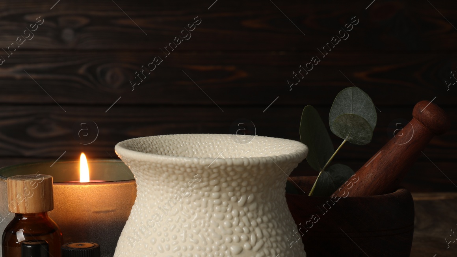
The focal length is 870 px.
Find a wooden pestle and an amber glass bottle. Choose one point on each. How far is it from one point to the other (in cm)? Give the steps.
Wooden pestle: pixel (397, 154), depth ≈ 48.1 cm
Amber glass bottle: pixel (26, 229), depth ≈ 46.2 cm
Offset across the image ≈ 20.7 cm
Depth offset = 48.1 − 46.2 = 1.9 cm
Distance = √(offset across the image² + depth offset²) = √(20.7² + 1.9²) = 20.8 cm
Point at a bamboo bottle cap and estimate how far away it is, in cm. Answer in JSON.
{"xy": [30, 193], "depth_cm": 44.5}
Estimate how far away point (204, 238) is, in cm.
40.7
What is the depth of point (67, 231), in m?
0.483
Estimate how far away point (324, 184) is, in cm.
49.8
